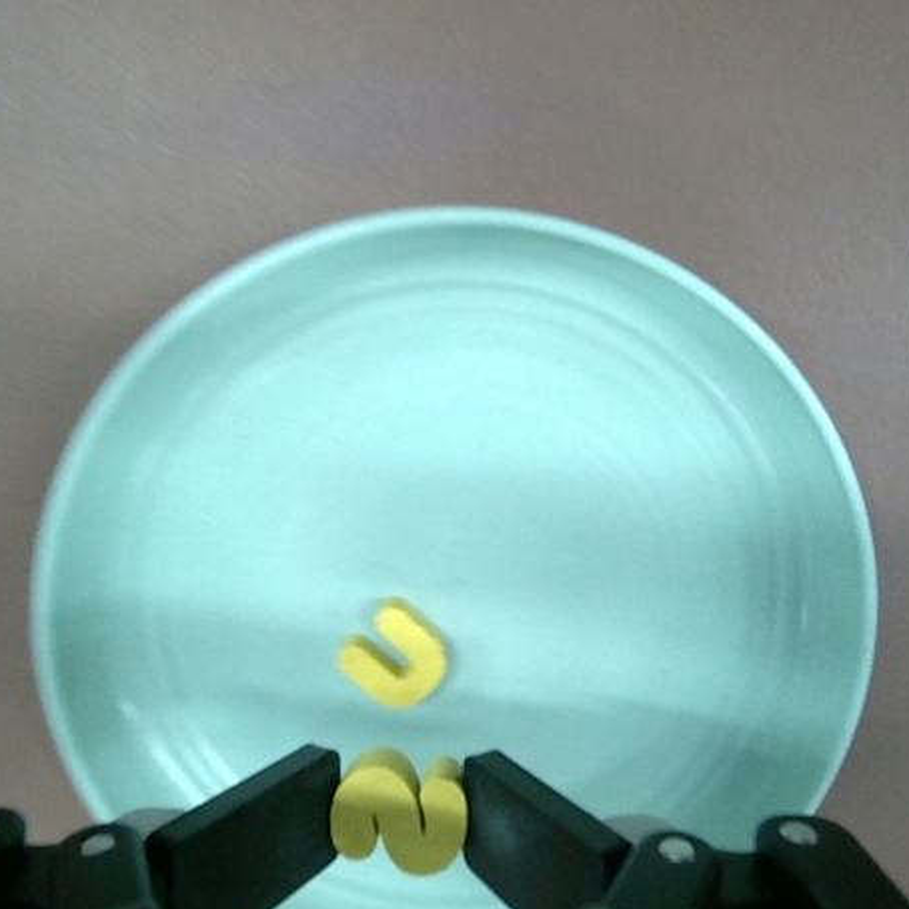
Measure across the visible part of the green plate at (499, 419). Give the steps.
Real size: about 18.8 cm
Edges: (48, 502), (870, 538)
Apparent size = sqrt((870 - 48)^2 + (538 - 502)^2) = 823 px
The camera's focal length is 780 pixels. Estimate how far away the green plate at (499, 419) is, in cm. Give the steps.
Depth = focal length * real size / apparent size = 780 * 18.8 / 823 = 17.8 cm
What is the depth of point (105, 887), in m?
0.101
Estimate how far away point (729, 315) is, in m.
0.167
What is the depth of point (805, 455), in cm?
17.9
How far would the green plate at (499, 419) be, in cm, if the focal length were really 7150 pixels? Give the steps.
Depth = focal length * real size / apparent size = 7150 * 18.8 / 823 = 163.3 cm
